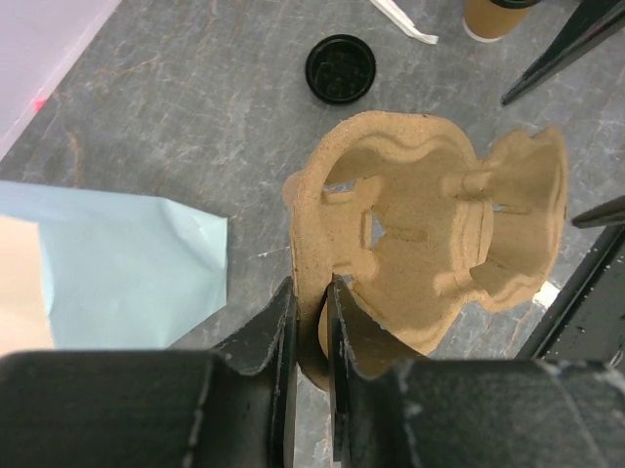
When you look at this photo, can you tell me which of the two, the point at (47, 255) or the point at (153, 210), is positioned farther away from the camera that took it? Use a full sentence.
Checking the point at (47, 255) against the point at (153, 210), the farther from the camera turns out to be the point at (153, 210).
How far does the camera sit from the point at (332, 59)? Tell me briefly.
The depth of the point at (332, 59) is 49.4 cm.
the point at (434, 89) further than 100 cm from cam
no
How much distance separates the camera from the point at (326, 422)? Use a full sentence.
The camera is separated from the point at (326, 422) by 46.0 cm.
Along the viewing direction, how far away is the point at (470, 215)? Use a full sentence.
The distance from the camera to the point at (470, 215) is 19.5 cm.
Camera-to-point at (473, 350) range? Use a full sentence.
From the lens, the point at (473, 350) is about 45.4 cm away.
